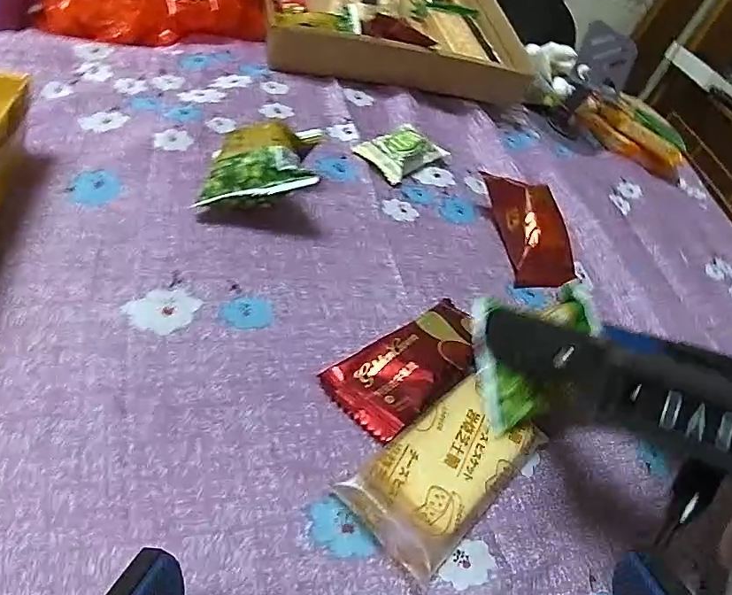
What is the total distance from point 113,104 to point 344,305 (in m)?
0.185

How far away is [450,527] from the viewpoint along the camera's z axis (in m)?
0.167

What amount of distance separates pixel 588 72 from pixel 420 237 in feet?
1.064

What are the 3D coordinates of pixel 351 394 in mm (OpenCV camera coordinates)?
(-5, 34, 190)

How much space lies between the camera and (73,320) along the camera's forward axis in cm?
17.3

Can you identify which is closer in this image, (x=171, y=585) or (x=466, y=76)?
(x=171, y=585)

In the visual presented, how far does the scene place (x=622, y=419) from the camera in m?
0.118

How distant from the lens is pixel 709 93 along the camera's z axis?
113.1cm

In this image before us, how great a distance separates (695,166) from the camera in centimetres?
116.3

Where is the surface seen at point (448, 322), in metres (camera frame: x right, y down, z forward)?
(0.034, 0.010, 0.226)

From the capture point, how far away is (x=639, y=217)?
42.1 cm

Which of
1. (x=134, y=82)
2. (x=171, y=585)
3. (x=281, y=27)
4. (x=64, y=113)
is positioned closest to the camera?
(x=171, y=585)

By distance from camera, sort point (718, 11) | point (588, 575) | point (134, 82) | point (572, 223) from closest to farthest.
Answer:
1. point (588, 575)
2. point (134, 82)
3. point (572, 223)
4. point (718, 11)

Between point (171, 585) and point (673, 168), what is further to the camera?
point (673, 168)

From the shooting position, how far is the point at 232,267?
218 mm

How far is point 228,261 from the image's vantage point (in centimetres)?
22.0

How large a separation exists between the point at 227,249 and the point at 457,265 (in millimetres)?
115

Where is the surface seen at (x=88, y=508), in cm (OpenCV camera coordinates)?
(-7.9, 5.6, 13.1)

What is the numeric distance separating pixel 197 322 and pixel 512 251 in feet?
0.575

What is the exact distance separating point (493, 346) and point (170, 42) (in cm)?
32.4

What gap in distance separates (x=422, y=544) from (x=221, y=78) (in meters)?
0.302

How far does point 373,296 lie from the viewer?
235 mm

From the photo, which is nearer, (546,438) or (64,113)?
(546,438)
